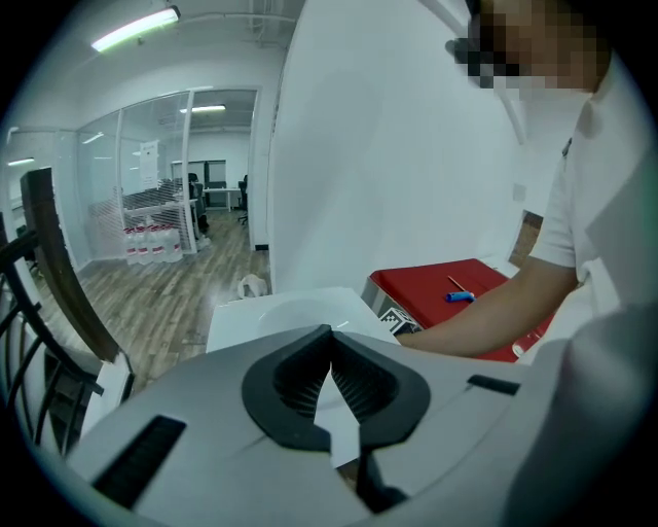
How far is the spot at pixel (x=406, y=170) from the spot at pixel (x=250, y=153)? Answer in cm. Approximately 210.7 centimetres.
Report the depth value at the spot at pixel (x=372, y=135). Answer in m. The camera is 0.393 metres from the spot at pixel (x=372, y=135).
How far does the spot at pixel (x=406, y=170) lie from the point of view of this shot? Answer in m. Its depth is about 0.491 metres.
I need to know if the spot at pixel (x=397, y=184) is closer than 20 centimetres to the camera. no
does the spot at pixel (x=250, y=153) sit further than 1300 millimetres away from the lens yes
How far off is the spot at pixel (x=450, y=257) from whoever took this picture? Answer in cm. That's 90.6 centimetres.
